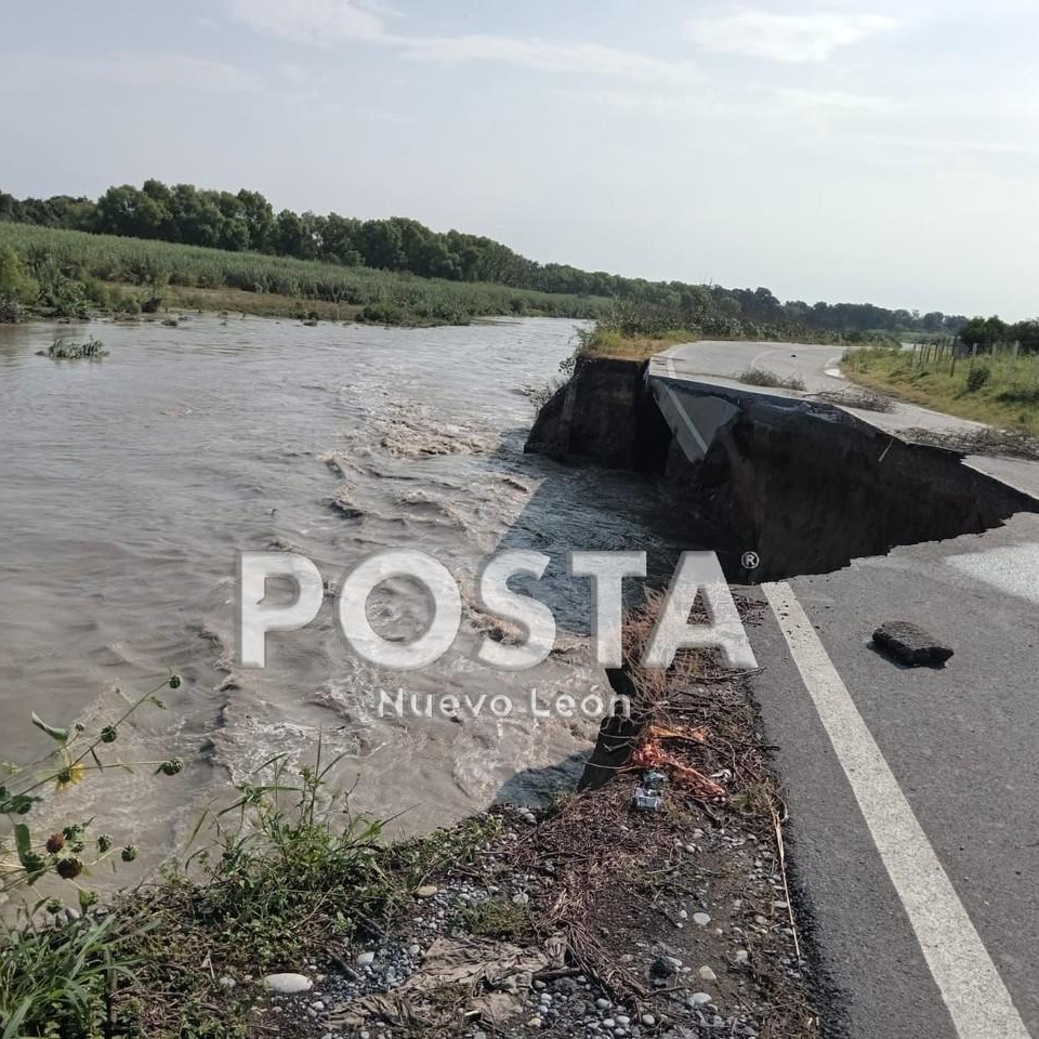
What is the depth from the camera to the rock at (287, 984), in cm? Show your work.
Edge pixels: (261, 984), (312, 982)
Real size across the line of sight ~ 14.3 cm
Size in the image = sqrt((312 - 261)**2 + (984 - 982)**2) = 51 px
Focal length ~ 950 px
Distance = focal length * real size / size in the image = 950 * 14.3 / 51 = 266.4 cm
